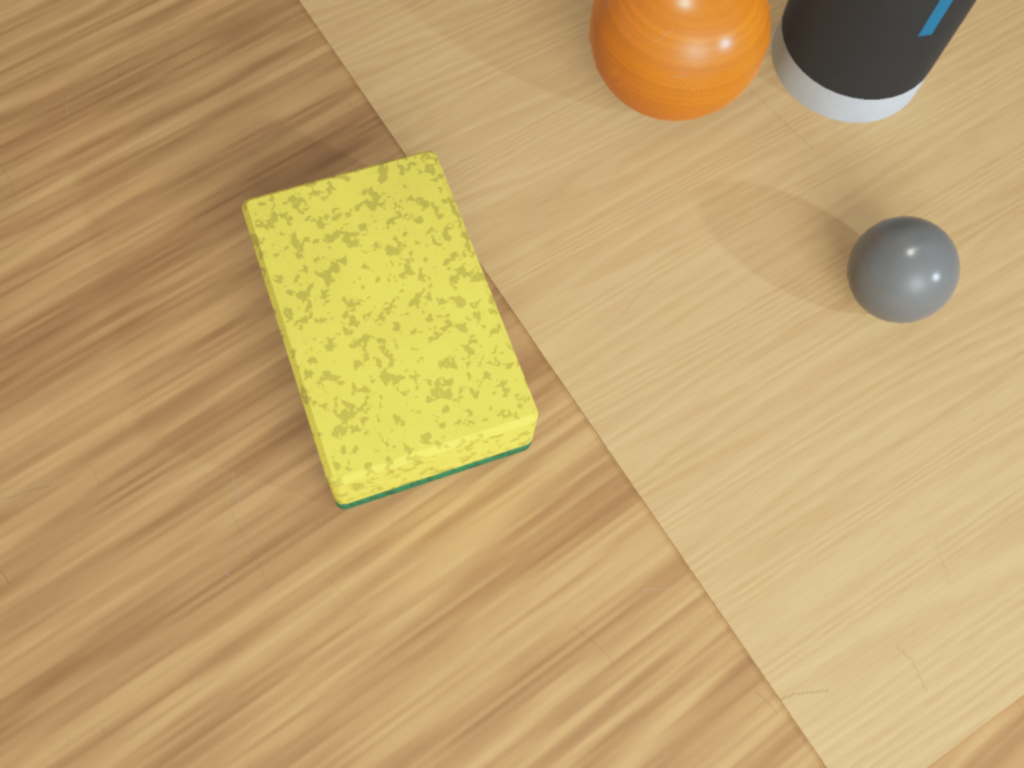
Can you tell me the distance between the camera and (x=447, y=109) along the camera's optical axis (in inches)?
16.74

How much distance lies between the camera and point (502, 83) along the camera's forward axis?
1.415 feet

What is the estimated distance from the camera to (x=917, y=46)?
1.287 ft

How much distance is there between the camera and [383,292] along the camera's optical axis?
0.359 metres

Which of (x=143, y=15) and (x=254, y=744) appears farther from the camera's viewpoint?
(x=143, y=15)

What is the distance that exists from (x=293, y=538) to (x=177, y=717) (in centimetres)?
6.6

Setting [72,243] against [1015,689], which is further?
[72,243]

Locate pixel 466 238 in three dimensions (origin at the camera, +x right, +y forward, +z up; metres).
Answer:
(-0.016, 0.369, 0.050)

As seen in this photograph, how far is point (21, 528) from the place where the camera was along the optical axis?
356 mm

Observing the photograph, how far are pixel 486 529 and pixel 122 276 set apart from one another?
163 millimetres

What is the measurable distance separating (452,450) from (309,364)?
0.178 ft

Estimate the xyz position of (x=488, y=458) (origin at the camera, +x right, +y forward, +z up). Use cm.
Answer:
(-0.8, 36.7, -2.6)

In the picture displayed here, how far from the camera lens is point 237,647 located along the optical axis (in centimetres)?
34.6

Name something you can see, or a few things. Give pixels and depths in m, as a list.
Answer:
- sponge (390, 328): 0.354 m

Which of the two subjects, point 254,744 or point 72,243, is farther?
point 72,243

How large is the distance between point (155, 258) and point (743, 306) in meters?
0.219

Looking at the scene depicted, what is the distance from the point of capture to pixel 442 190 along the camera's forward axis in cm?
37.5

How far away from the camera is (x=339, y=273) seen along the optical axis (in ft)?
1.182
